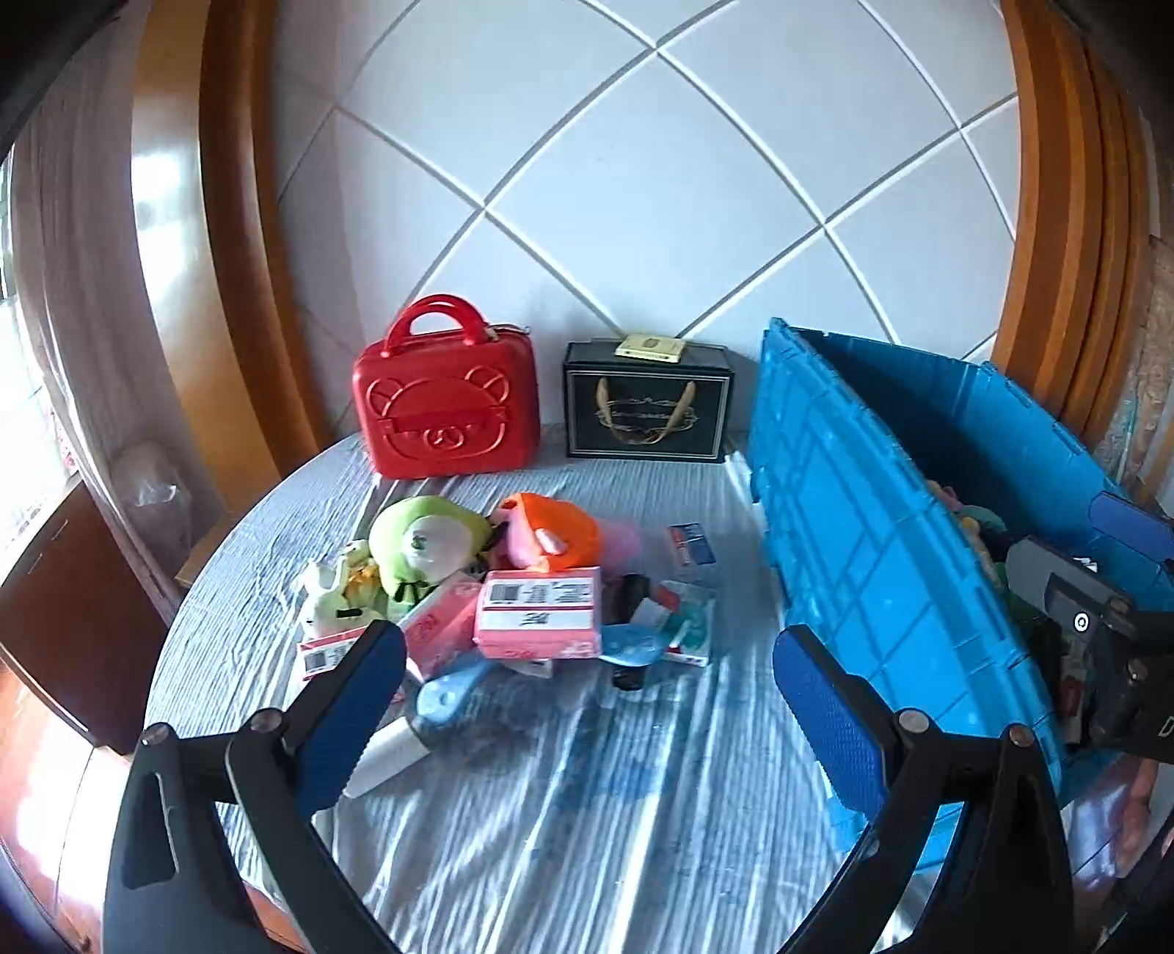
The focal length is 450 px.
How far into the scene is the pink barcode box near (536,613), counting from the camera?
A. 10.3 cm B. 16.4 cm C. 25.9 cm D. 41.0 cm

D.

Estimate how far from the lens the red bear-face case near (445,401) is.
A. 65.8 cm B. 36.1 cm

A.

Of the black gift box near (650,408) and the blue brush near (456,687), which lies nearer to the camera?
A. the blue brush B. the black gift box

A.

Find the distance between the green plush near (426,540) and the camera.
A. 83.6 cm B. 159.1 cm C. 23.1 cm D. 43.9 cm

D.

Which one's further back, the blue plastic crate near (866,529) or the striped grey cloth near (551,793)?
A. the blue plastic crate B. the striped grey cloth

B.

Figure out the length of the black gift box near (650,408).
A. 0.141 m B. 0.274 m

B.

